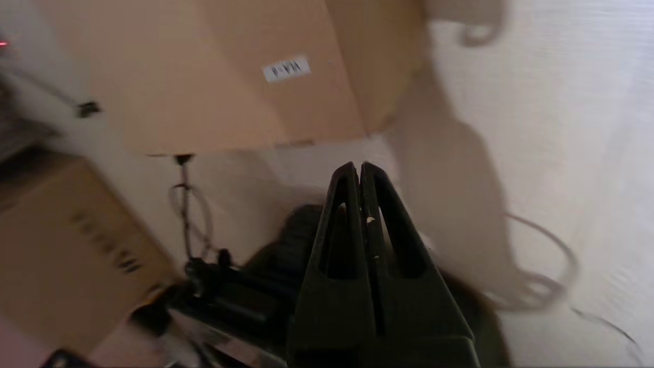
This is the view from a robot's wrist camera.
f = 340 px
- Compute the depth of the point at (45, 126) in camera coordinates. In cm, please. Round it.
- Roughly 88 centimeters
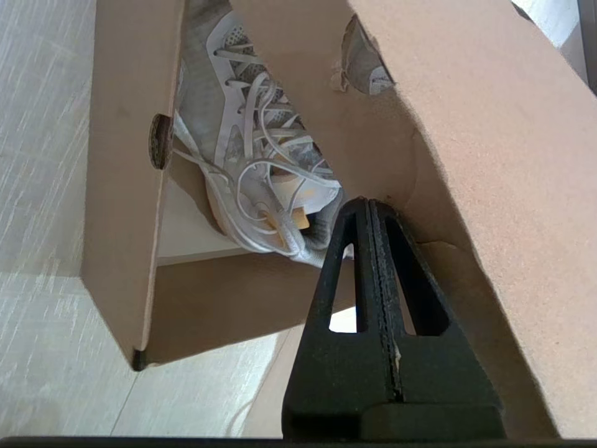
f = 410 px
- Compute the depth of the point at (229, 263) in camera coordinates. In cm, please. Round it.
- Roughly 40 centimeters
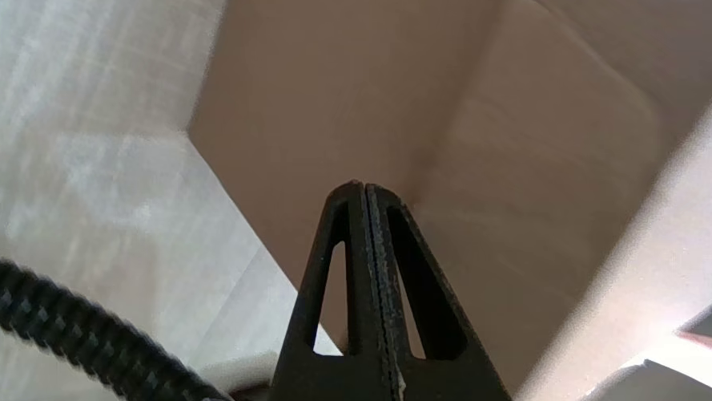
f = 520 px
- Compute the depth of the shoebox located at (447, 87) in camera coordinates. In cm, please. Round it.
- Roughly 13 centimeters
